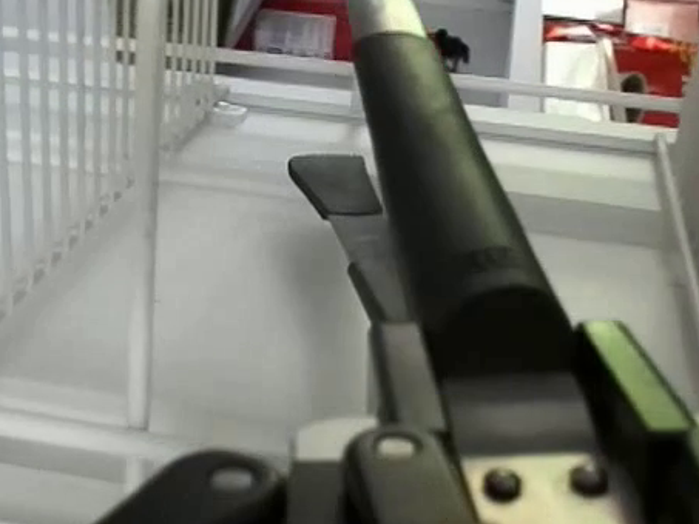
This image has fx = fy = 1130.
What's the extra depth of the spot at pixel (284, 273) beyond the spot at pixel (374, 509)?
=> About 254 millimetres
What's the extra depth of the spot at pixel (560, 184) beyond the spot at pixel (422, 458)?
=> About 320 millimetres
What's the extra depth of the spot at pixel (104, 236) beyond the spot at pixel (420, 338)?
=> About 223 millimetres
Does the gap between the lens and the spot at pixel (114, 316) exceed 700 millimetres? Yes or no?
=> No
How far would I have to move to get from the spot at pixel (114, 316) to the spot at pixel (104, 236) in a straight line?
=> About 55 millimetres
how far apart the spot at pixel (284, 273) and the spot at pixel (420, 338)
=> About 212 millimetres
